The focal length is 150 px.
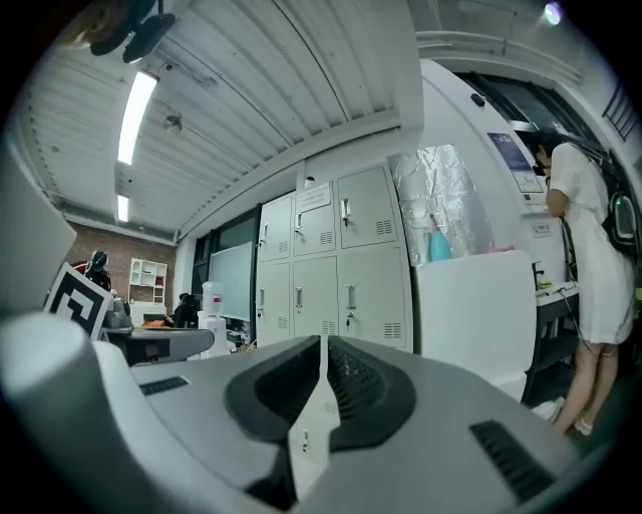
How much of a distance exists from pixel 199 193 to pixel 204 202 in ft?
0.997

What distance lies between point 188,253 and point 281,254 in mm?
3834

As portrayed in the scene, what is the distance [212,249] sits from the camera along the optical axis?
2875mm

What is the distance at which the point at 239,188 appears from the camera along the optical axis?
2021 mm

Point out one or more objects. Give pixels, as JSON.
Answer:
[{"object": "ceiling strip light", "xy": [135, 115]}]

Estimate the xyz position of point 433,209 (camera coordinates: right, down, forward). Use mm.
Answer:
(526, -241, 617)

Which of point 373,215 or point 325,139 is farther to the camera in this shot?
point 325,139

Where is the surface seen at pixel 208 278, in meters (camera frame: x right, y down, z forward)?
(-2.406, 0.397, 2.685)

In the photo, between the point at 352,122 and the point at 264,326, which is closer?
the point at 264,326

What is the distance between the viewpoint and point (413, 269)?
0.595 metres

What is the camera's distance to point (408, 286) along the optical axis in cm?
55.7

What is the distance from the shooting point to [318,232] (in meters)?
0.795

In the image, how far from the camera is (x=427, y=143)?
101.5 cm

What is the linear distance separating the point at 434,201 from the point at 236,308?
8.687 feet

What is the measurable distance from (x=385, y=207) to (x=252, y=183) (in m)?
1.962

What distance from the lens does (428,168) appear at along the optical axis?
652 millimetres

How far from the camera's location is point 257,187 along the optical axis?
6.269 feet

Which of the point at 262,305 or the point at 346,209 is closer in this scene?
the point at 346,209
